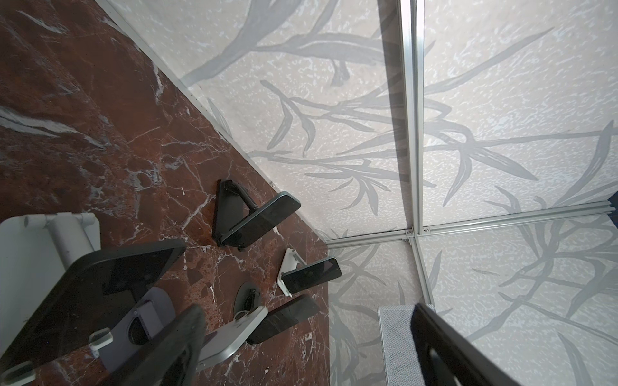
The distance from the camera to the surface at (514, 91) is 421 millimetres.
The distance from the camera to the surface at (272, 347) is 490 millimetres.
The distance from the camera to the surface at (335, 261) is 537 millimetres.
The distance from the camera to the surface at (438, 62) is 383 millimetres.
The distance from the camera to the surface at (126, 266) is 149 millimetres.
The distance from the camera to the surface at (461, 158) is 571 millimetres.
